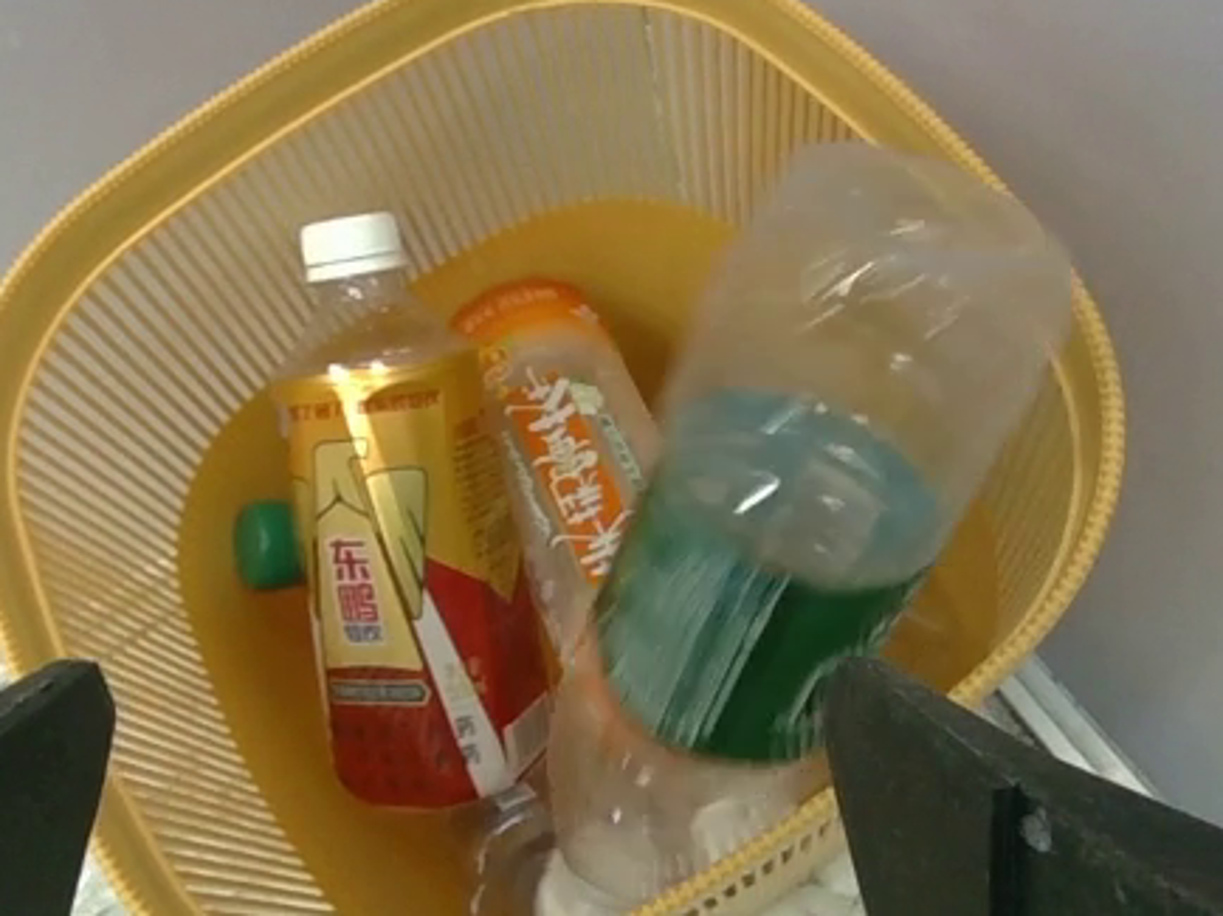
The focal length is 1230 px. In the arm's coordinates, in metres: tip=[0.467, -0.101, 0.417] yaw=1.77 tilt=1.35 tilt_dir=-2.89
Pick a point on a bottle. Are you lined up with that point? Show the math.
Bottle: at (883, 311)
Where the gripper would land if lowered vertically: (644, 891)
Offset right in the picture: about 0.066 m
Offset up in the picture: about 0.104 m
Picture right, in the arm's axes = (cos(yaw), sin(yaw)) = (cos(1.77), sin(1.77)) = (-0.198, 0.980)
Picture up, in the arm's axes = (-sin(yaw), cos(yaw)) = (-0.980, -0.198)
Move = offset right * picture right + offset up * picture up = 0.066 * (-0.198, 0.980) + 0.104 * (-0.980, -0.198) = (-0.115, 0.044) m
Target = tip + move = (0.467, -0.101) + (-0.115, 0.044) = (0.352, -0.057) m
Distance to move = sqrt((-0.115)^2 + 0.044^2) = 0.123 m
Lined up (within 0.02 m)? 0.123 >= 0.02, so no
